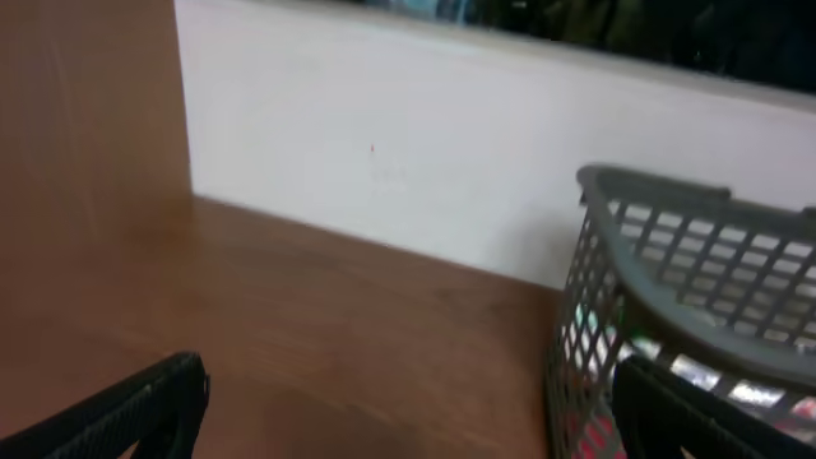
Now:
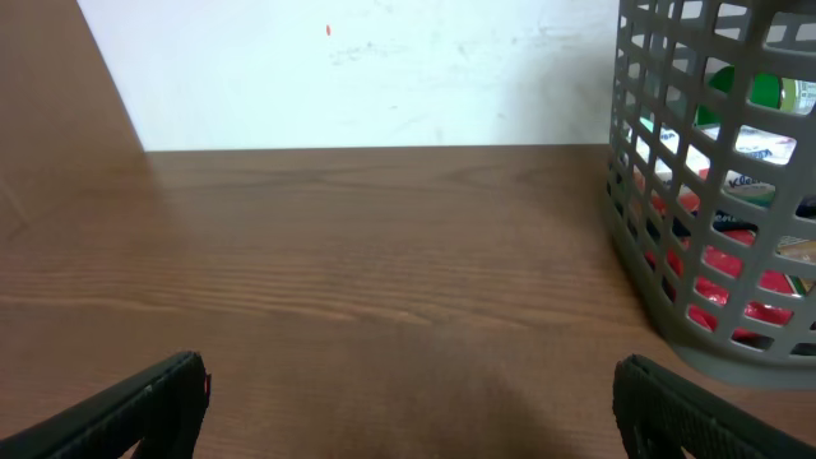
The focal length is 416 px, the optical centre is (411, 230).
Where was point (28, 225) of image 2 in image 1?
[94, 248]
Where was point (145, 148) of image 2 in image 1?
[194, 189]
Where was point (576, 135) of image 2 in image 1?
[542, 278]
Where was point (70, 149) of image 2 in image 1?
[140, 190]
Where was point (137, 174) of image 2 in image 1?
[184, 217]
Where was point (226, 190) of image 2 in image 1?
[258, 256]
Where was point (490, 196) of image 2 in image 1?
[464, 321]
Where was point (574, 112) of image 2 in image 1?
[545, 262]
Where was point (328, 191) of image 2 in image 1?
[340, 281]
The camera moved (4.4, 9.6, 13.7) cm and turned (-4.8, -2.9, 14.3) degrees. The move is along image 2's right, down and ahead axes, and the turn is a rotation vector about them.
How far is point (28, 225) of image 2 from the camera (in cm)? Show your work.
Match in image 1: (94, 248)
Lens distortion: small
Corrected for the turn = (94, 248) rotated by (4.8, 2.9, -14.3) degrees = (137, 285)
Shift in x = 137 - 28 = 109 px
Pixels from centre = 137 - 411 = -274 px
Depth = (focal length · move right - pixels from centre · move ahead) / shift = (416 · 4.4 - (-274) · 13.7) / 109 = (1830.4 - (-3753.8)) / 109 = 5584.2 / 109 = 51.2 cm
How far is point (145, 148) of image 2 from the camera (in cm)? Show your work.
Match in image 1: (194, 189)
Lens distortion: small
Corrected for the turn = (194, 189) rotated by (4.8, 2.9, -14.3) degrees = (211, 207)
Shift in x = 211 - 145 = 66 px
Pixels from centre = 211 - 411 = -200 px
Depth = (focal length · move right - pixels from centre · move ahead) / shift = (416 · 4.4 - (-200) · 13.7) / 66 = (1830.4 - (-2740)) / 66 = 4570.4 / 66 = 69.2 cm
